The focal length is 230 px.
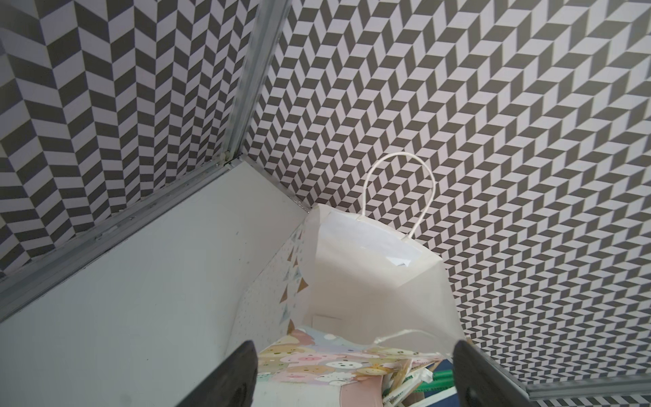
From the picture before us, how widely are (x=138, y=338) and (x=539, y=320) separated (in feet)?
2.739

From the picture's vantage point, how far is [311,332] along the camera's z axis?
15.9 centimetres

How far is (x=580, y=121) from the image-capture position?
0.343m

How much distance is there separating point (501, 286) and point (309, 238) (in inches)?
22.04

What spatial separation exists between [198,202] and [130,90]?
0.204m

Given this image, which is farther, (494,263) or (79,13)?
(494,263)

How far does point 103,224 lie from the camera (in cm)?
37.0

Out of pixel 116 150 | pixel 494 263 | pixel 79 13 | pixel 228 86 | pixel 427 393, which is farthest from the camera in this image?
pixel 494 263

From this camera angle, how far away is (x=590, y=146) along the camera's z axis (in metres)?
0.357

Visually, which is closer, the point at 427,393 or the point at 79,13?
the point at 79,13

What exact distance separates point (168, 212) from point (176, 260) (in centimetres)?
9.0

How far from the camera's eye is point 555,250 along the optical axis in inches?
18.65

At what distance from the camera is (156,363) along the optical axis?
0.303 m

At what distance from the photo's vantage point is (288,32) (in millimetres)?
387

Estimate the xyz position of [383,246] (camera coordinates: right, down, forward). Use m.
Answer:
(0.050, 0.034, 0.300)

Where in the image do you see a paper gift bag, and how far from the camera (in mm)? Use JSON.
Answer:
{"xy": [370, 275], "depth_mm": 363}

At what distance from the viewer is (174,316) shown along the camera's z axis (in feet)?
1.106

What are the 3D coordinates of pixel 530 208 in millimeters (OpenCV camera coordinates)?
(355, -20, 439)
